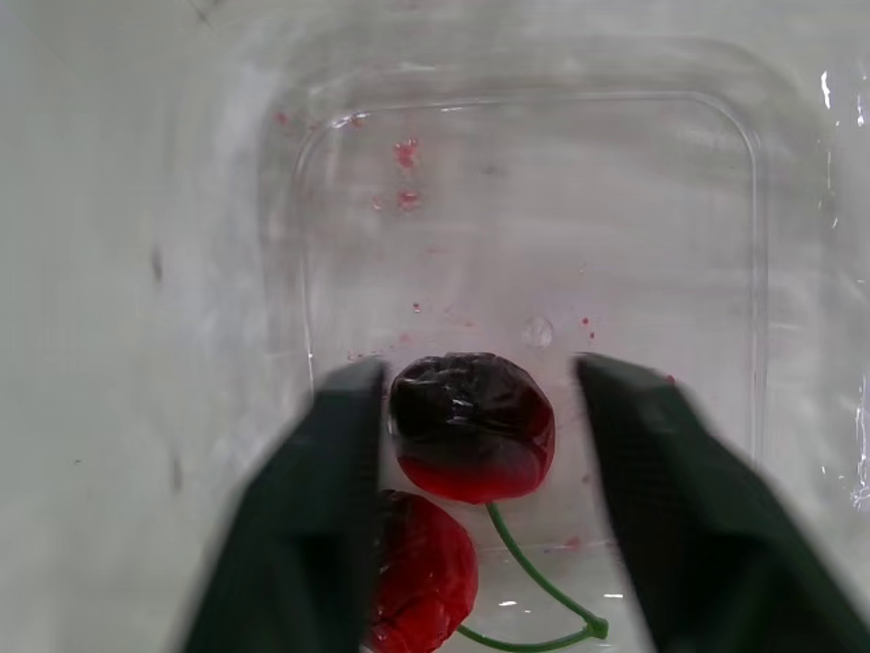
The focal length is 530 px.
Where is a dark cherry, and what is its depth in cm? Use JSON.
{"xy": [472, 425], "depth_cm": 8.9}
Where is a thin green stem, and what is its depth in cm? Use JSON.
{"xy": [499, 524], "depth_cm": 11.2}
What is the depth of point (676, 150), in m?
0.109
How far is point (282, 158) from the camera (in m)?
0.110
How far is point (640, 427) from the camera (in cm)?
8.1
